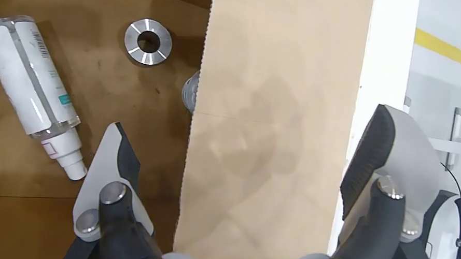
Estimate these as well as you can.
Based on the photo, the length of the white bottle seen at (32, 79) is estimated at 14.7 centimetres.
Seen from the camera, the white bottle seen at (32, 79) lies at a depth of 19.7 centimetres.
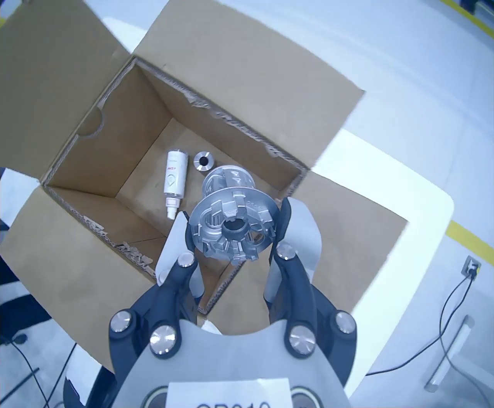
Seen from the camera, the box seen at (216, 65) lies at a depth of 26.5 centimetres.
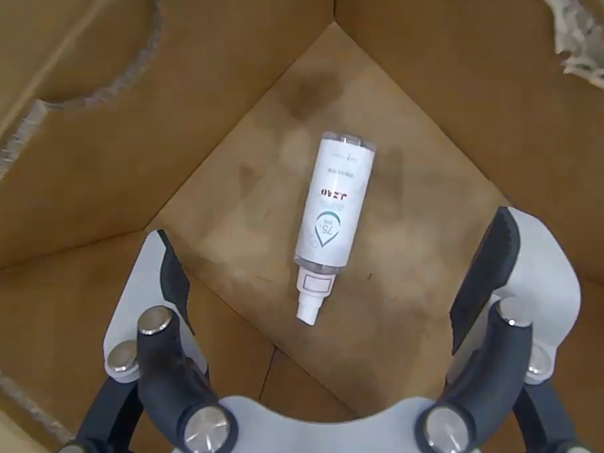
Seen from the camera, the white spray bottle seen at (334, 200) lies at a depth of 21.8 centimetres.
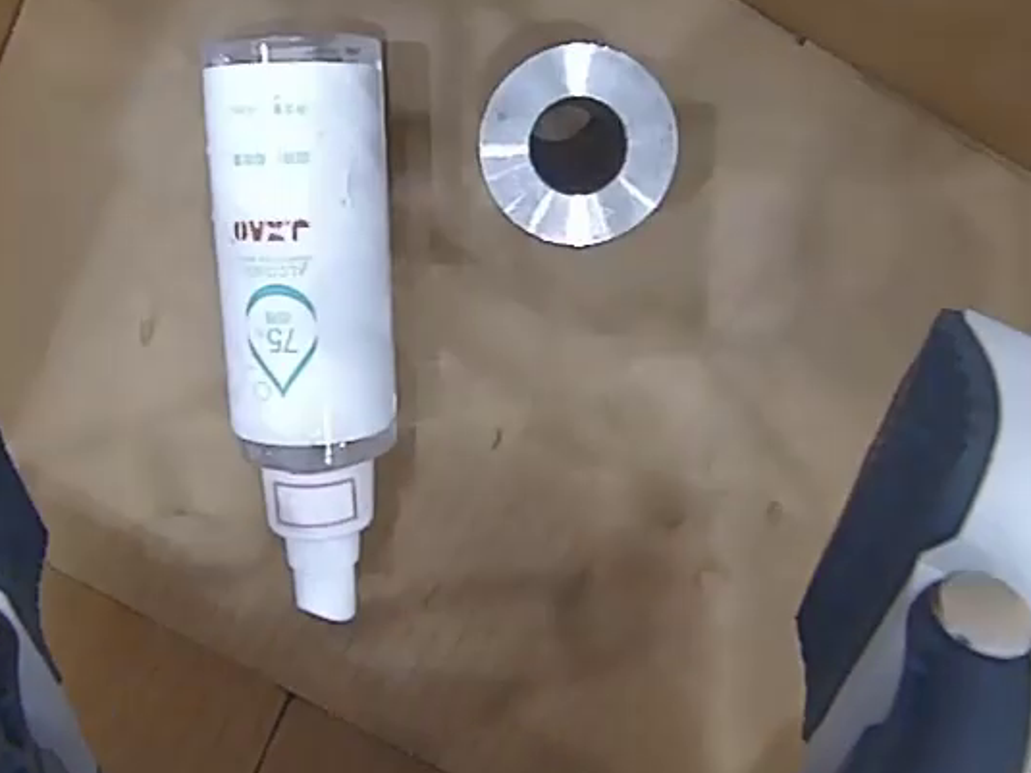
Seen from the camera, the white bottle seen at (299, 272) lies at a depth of 20.5 centimetres.
